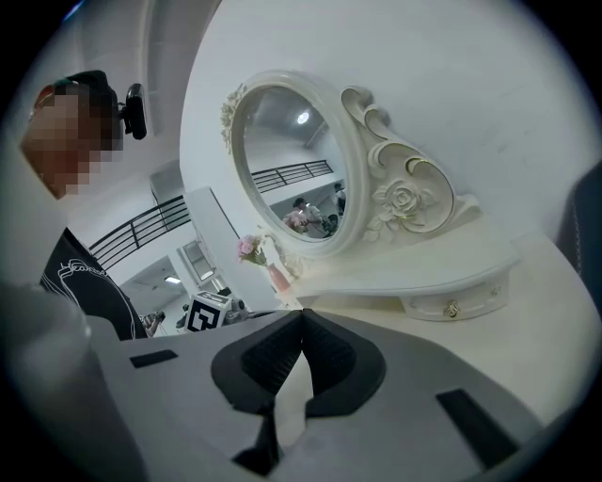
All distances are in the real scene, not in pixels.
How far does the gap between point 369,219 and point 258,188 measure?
50.5 cm

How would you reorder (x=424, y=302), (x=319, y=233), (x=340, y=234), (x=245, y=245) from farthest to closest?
1. (x=245, y=245)
2. (x=319, y=233)
3. (x=340, y=234)
4. (x=424, y=302)

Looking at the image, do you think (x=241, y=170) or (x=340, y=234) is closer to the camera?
(x=340, y=234)

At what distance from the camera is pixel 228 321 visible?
19.5 centimetres

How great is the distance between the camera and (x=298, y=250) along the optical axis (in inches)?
21.14

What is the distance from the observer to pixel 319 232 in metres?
0.468

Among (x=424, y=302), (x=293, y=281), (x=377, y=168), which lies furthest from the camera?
(x=293, y=281)

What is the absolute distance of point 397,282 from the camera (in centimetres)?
20.2

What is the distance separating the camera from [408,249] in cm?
26.1

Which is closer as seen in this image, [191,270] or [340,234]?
[340,234]

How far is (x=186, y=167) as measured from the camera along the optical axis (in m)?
1.698

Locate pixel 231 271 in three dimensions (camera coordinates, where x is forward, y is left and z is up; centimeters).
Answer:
(104.2, 54.8, -24.5)

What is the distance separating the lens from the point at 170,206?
9.245 feet

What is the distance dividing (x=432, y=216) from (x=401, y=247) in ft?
0.314

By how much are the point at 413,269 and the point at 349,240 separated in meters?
0.174

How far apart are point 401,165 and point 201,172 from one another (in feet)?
5.411

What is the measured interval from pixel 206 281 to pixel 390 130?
87.78 inches

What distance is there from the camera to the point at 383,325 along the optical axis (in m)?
0.247

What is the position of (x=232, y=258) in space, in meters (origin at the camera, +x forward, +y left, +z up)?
(1.079, 0.555, -0.145)

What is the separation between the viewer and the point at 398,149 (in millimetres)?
193

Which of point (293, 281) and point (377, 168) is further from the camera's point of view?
point (293, 281)

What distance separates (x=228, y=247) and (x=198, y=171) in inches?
40.00

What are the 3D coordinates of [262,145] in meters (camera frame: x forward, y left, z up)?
(0.470, 0.146, 0.358)
